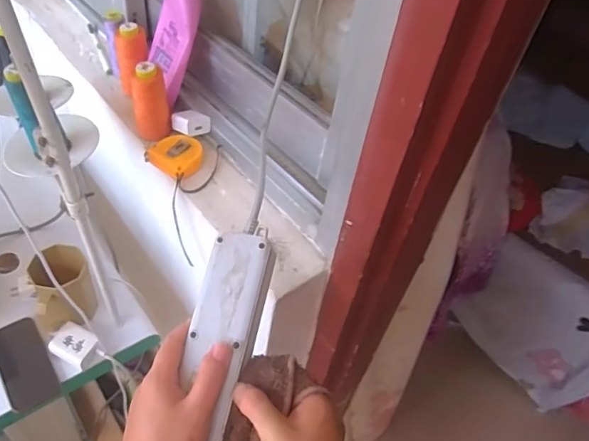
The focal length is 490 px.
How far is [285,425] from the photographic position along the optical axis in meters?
0.352

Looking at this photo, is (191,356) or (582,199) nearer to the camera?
(191,356)

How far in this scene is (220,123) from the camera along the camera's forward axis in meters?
0.723

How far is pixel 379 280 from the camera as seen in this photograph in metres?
0.581

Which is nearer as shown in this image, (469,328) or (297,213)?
(297,213)

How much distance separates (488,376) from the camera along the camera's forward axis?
5.184ft

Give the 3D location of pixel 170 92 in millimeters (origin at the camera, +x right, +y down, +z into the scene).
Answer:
(-190, -191, 726)

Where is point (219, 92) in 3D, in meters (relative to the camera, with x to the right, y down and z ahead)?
(-0.117, -0.189, 0.730)

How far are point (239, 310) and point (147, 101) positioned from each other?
0.398 metres

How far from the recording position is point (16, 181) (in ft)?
2.969

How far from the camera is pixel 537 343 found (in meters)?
1.478

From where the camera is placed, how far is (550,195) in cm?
146.3

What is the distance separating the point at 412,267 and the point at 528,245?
0.937 m

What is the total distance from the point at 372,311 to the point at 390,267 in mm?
92

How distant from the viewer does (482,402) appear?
150.8 centimetres

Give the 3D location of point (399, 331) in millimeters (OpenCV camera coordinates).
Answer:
(190, 217, 997)

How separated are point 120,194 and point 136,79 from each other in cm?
30.7

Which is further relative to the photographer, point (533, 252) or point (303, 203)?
point (533, 252)

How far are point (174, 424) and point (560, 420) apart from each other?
4.684 ft

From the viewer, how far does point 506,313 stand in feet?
4.984

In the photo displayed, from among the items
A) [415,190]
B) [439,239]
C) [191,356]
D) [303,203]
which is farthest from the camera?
[439,239]

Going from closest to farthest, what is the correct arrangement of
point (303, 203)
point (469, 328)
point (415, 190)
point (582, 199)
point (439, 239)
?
point (415, 190) < point (303, 203) < point (439, 239) < point (582, 199) < point (469, 328)

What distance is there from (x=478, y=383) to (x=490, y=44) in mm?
1364
